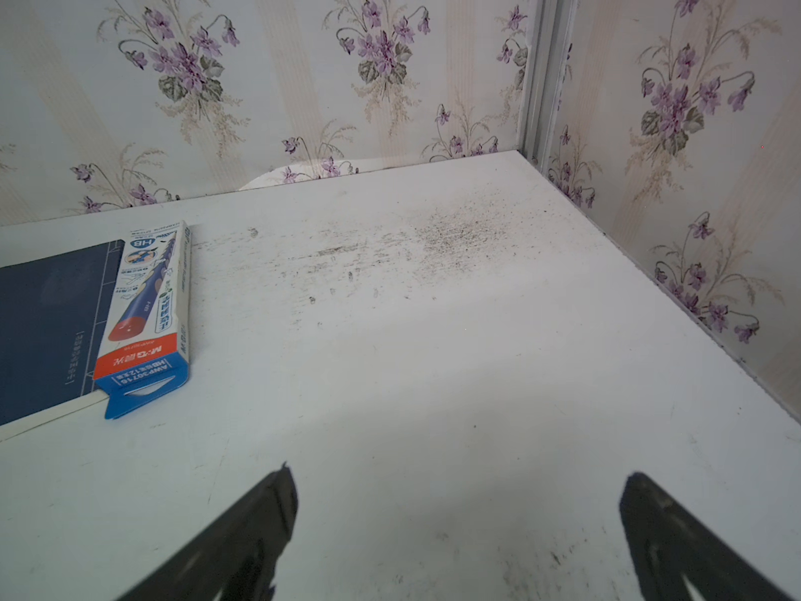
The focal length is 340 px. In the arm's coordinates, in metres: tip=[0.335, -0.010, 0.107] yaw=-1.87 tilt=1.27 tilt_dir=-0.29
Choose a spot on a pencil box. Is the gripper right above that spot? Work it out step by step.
Pencil box: pixel (148, 307)
Spot straight below the gripper: (450, 571)
Gap right in the picture ≈ -0.240 m
Gap up in the picture ≈ 0.150 m
Picture right, in the arm's axes = (cos(yaw), sin(yaw)) = (cos(-1.87), sin(-1.87)) = (-0.295, -0.956)
Picture up, in the arm's axes = (-sin(yaw), cos(yaw)) = (0.956, -0.295)
Move = gap right * picture right + gap up * picture up = -0.240 * (-0.295, -0.956) + 0.150 * (0.956, -0.295) = (0.214, 0.185) m
New position = tip + move = (0.335, -0.010) + (0.214, 0.185) = (0.549, 0.175) m
Length of the move = sqrt(0.214^2 + 0.185^2) = 0.283 m
Lined up (within 0.02 m)? 0.283 >= 0.02, so no
